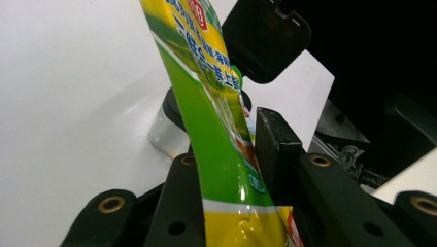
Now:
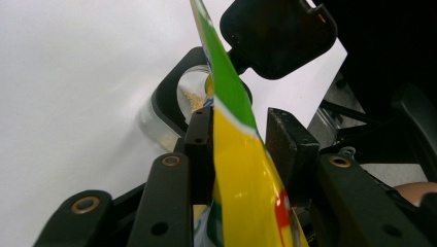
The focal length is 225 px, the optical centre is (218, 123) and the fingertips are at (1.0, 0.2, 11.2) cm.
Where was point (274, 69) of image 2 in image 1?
[266, 74]
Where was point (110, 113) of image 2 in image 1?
[124, 132]
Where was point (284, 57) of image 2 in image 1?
[273, 61]
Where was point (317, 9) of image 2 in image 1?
[291, 15]
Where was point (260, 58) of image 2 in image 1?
[252, 66]
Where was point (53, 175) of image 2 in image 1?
[72, 188]
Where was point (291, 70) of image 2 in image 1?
[281, 71]
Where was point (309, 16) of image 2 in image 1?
[286, 22]
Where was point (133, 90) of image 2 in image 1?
[144, 112]
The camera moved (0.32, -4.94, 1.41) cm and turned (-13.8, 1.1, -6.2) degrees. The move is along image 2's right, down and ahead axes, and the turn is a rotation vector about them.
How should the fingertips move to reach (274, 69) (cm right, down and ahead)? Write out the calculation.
In image 1: (266, 74)
Lens distortion: small
Corrected for the turn = (266, 74) rotated by (13.8, -1.1, 6.2) degrees = (274, 19)
Parallax in y = 19 − 69 = -50 px
Pixels from centre = 19 − 123 = -104 px
Depth = (focal length × move down − pixels from centre × move ahead) ÷ parallax = (225 × (-4.94) − (-104) × 1.41) ÷ (-50) = (-1111.5 − (-146.64)) ÷ (-50) = -964.86 ÷ (-50) = 19.3 cm
Right of the camera = (x − centre x) × depth ÷ focal length = (274 − 218) × 19.3 ÷ 225 = 4.8 cm
Down from the camera = (y − centre y) × depth ÷ focal length = (69 − 123) × 19.3 ÷ 225 = -4.6 cm
Offset = (right, down, depth) − fingertips = (4.8, -4.6, 19.3) − (1.0, 0.2, 11.2) = (3.8, -4.8, 8.1) cm
If I closed now, would that point be between the fingertips? no
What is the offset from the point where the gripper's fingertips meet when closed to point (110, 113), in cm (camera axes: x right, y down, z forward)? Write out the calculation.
In image 1: (124, 132)
Lens distortion: small
Corrected for the turn = (124, 132) rotated by (13.8, -1.1, 6.2) degrees = (119, 66)
Parallax in y = 66 − 113 = -47 px
Pixels from centre = 66 − 123 = -57 px
Depth = (focal length × move down − pixels from centre × move ahead) ÷ parallax = (225 × (-4.94) − (-57) × 1.41) ÷ (-47) = (-1111.5 − (-80.37)) ÷ (-47) = -1031.13 ÷ (-47) = 21.9 cm
Right of the camera = (x − centre x) × depth ÷ focal length = (110 − 218) × 21.9 ÷ 225 = -10.5 cm
Down from the camera = (y − centre y) × depth ÷ focal length = (113 − 123) × 21.9 ÷ 225 = -1.0 cm
Offset = (right, down, depth) − fingertips = (-10.5, -1.0, 21.9) − (1.0, 0.2, 11.2) = (-11.5, -1.2, 10.7) cm
If I closed now, would that point be between the fingertips? no
